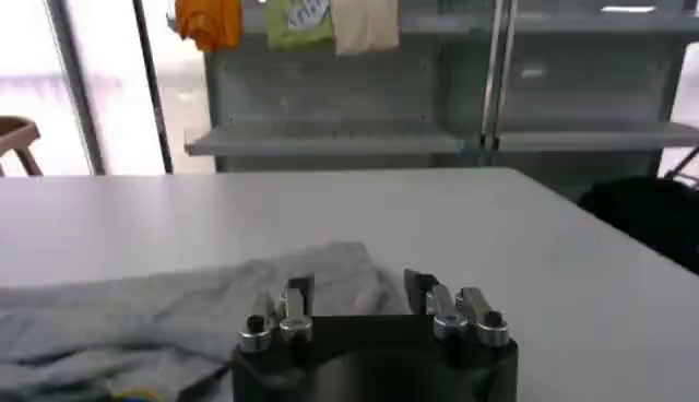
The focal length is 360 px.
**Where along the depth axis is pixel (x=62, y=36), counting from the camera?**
62.2 inches

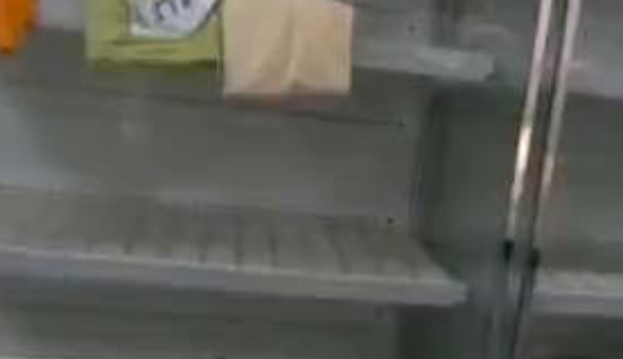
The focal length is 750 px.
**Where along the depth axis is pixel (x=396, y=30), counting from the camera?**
60.1 inches

